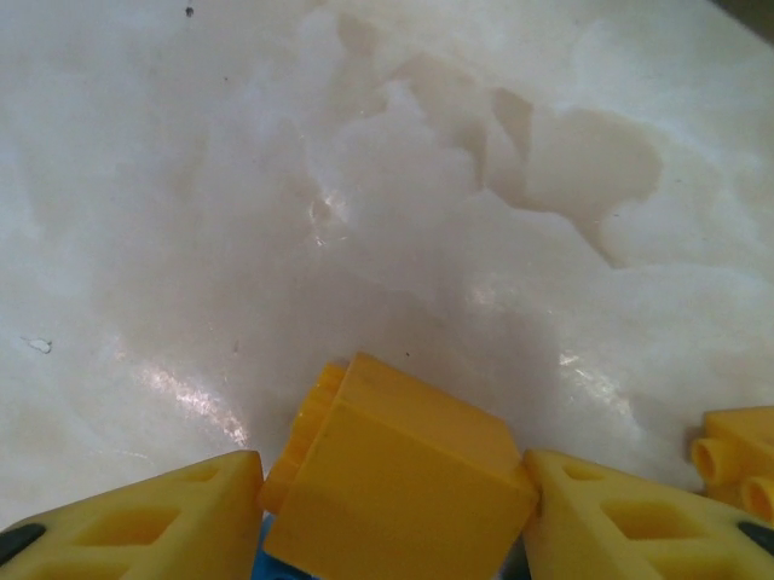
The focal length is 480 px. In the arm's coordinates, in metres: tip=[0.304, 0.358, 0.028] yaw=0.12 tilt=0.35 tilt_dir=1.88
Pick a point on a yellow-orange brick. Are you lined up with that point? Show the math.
Yellow-orange brick: at (405, 509)
Where the gripper would land: (390, 474)
Offset right in the image ≈ 0.003 m
Offset up in the image ≈ 0.001 m
Image right, in the arm's axes = (cos(yaw), sin(yaw)) = (cos(0.12), sin(0.12)) = (0.993, 0.120)
Image up, in the arm's axes = (-sin(yaw), cos(yaw)) = (-0.120, 0.993)
Move = offset right × image right + offset up × image up = 0.003 × (0.993, 0.120) + 0.001 × (-0.120, 0.993) = (0.003, 0.001) m
Target = tip + move = (0.304, 0.358) + (0.003, 0.001) = (0.307, 0.359) m
Length of the move = √(0.003² + 0.001²) = 0.003 m
Lined up (within 0.02 m)? 0.003 < 0.02, so yes
